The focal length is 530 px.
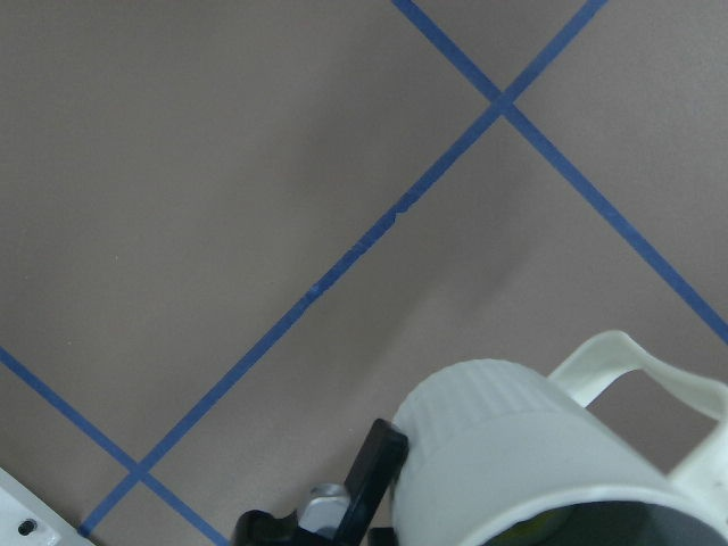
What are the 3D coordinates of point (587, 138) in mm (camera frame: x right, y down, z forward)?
(152, -94, 361)

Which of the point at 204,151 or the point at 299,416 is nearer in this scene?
the point at 204,151

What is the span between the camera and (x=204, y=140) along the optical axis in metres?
0.372

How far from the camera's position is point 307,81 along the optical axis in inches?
14.24

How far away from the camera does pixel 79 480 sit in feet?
1.406

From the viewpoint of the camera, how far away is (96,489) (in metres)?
0.429

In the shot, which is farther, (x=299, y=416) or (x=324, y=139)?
(x=299, y=416)

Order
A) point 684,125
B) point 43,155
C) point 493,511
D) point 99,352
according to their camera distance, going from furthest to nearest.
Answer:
point 99,352 → point 43,155 → point 684,125 → point 493,511

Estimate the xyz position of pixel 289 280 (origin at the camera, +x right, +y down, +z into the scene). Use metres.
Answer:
(-0.055, 0.003, 0.389)

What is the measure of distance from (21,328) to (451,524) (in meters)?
0.398

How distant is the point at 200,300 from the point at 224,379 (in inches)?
2.50

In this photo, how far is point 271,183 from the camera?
37.6 cm

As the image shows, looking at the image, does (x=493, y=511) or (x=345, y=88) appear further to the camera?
(x=345, y=88)

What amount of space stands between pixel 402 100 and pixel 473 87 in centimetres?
4.9

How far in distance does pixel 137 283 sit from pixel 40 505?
210 millimetres

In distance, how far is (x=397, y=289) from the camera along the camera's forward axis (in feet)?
1.269

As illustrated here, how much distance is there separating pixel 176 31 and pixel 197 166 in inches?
3.57

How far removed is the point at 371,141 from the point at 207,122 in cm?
11.5

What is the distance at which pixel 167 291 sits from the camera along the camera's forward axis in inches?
15.54

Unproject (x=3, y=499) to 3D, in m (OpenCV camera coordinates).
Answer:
(-0.289, 0.179, 0.420)

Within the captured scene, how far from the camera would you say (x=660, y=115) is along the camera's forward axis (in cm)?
35.6

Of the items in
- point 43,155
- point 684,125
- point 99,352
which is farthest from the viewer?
point 99,352

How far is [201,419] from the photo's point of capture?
0.413 metres
